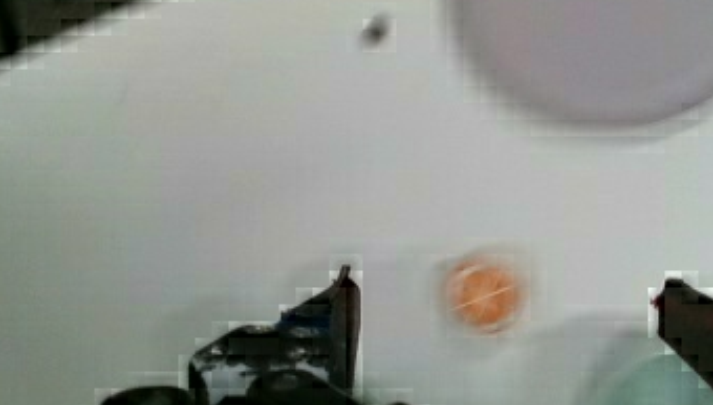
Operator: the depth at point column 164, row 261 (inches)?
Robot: 19.5in.
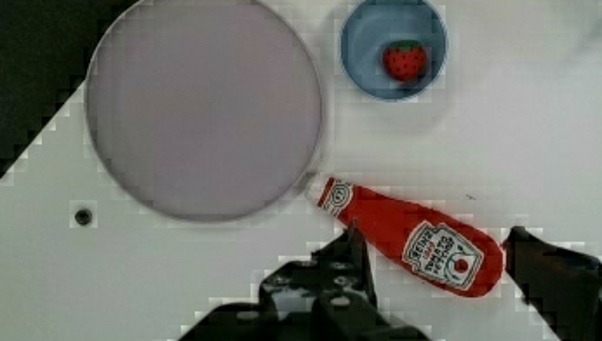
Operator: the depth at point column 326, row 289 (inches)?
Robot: 4.7in.
